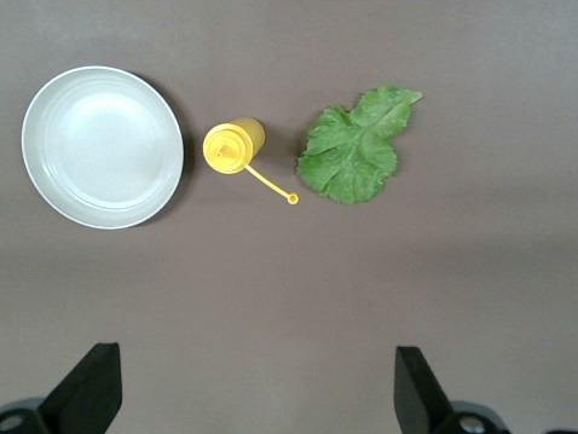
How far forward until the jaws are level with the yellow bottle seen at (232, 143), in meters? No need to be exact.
0.28 m more.
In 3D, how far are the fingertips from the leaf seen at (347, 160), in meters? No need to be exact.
That's about 0.43 m.
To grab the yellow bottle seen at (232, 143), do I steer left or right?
Left, no doubt.
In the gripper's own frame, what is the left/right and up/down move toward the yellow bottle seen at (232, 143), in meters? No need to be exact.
The gripper should go 0.04 m to the left and 0.07 m up.
